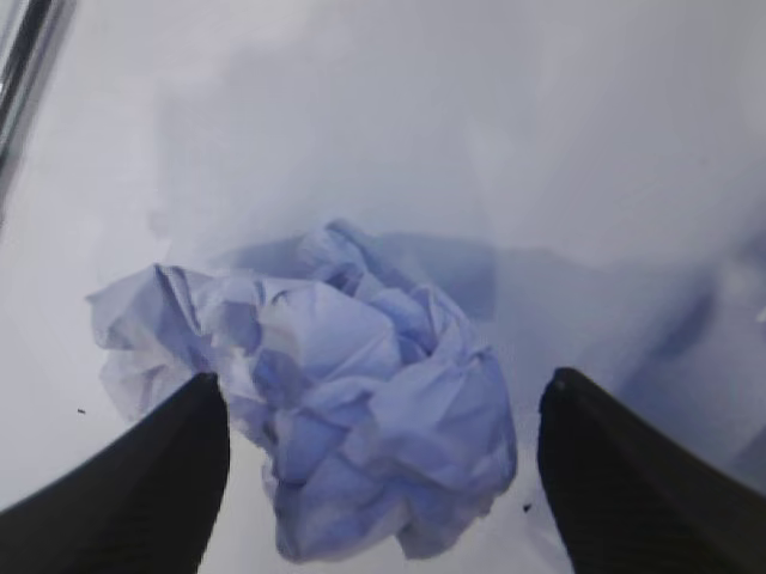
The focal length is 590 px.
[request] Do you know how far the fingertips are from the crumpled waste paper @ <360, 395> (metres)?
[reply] Approx. 0.025 m
